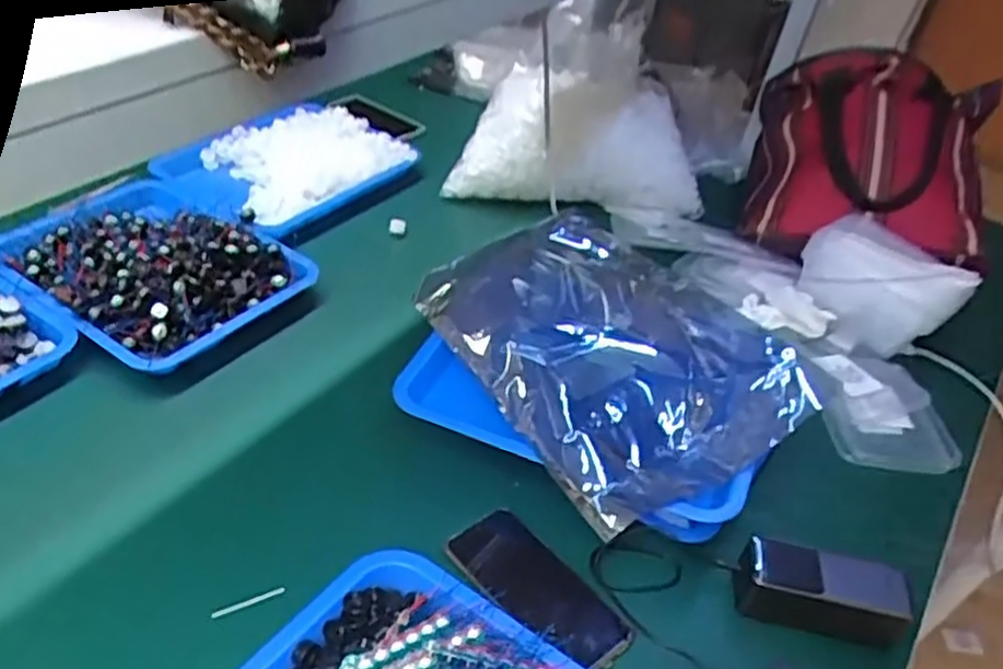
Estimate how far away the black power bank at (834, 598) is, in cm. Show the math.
Edge pixels: (733, 573), (911, 613)
Real size ~ 15.1 cm
Apparent size = sqrt((911 - 733)**2 + (613 - 573)**2) = 182 px
Focal length ~ 770 px
Depth = focal length * real size / apparent size = 770 * 15.1 / 182 = 63.9 cm
